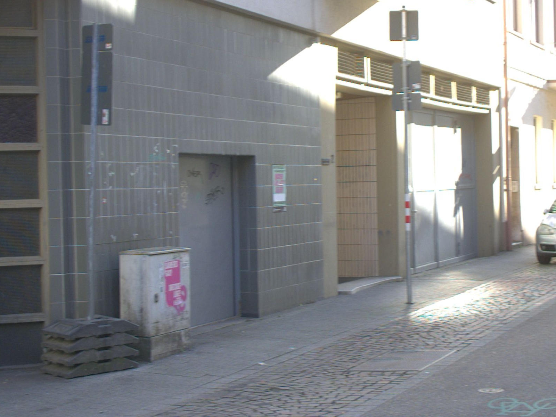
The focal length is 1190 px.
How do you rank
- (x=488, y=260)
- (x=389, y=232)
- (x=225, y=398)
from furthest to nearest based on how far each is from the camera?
1. (x=488, y=260)
2. (x=389, y=232)
3. (x=225, y=398)

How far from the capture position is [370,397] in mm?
9165

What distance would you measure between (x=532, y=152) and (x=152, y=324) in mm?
18496

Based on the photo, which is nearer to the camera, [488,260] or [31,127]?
[31,127]

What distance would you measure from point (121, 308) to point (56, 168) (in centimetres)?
146

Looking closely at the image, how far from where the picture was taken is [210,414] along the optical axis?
867 centimetres

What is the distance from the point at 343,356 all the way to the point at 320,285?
13.6 feet

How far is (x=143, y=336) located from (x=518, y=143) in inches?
659

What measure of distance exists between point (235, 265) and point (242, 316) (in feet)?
2.05

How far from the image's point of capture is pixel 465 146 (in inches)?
950

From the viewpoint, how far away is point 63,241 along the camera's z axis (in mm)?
10592

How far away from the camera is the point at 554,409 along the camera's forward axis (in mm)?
8062

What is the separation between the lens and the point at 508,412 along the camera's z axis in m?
8.04

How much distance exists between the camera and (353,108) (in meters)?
19.4

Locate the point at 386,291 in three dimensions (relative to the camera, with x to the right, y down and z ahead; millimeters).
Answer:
(1590, 1209, 17426)

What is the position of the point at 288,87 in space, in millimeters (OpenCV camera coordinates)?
(129, -1497, 14781)

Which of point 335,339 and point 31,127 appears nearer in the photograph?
point 31,127

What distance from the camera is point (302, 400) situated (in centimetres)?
906

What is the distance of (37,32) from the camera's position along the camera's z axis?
1055cm

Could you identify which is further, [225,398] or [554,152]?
[554,152]

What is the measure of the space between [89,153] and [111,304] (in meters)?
1.41

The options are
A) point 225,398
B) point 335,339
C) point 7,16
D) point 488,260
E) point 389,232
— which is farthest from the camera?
point 488,260

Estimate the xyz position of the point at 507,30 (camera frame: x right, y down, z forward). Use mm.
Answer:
(4879, -3762, 25353)
